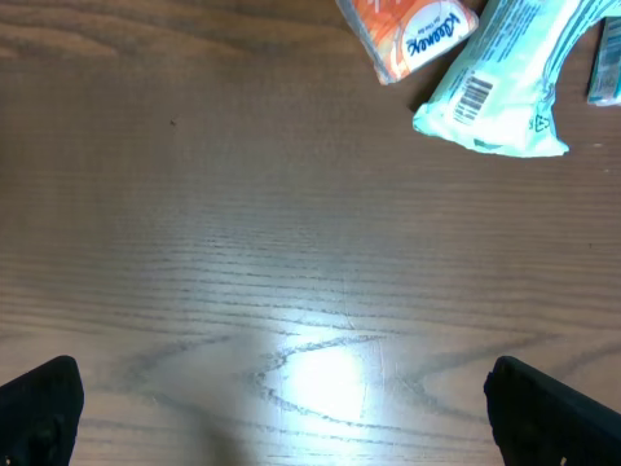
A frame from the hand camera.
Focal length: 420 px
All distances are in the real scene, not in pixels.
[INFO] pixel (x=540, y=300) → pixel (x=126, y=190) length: 11.1 inches
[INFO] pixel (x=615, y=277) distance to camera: 11.4 inches
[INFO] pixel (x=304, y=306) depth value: 11.2 inches
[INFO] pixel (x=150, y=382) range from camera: 11.5 inches
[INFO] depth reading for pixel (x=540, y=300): 11.5 inches
